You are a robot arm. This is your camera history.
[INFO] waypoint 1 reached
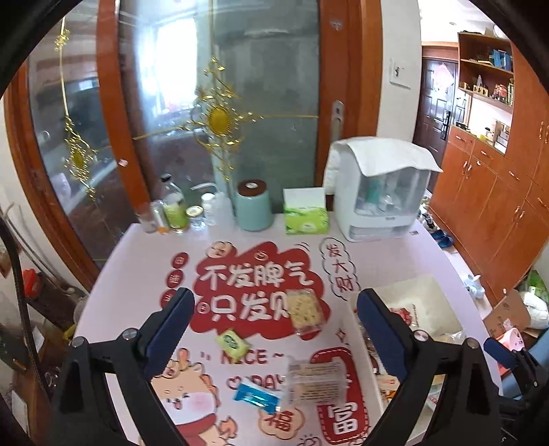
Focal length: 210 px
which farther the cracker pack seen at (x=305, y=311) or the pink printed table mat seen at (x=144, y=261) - The pink printed table mat.
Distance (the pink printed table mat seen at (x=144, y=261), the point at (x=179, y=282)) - 0.167 m.
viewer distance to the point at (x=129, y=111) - 0.470 m.
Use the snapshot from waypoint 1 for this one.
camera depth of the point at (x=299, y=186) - 0.711 m.
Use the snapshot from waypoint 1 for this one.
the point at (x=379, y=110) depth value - 0.507 m.
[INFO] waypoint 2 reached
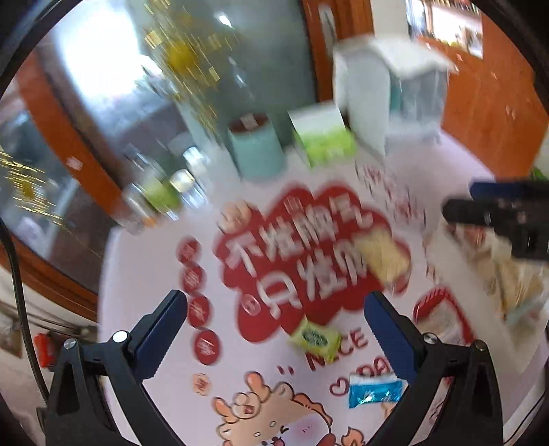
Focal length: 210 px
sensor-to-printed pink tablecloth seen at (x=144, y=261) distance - 0.424 m.
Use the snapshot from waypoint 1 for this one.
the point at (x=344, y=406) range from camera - 0.273 m.
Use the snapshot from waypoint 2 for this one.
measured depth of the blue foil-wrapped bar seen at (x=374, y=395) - 0.205 m.
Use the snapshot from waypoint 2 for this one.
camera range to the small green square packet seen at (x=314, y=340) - 0.269 m.
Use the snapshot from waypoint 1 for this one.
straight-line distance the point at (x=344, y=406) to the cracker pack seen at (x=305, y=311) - 0.221 m.
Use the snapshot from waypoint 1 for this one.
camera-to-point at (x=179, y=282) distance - 0.507 m.
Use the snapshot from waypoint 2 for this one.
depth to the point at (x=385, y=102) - 0.326 m.
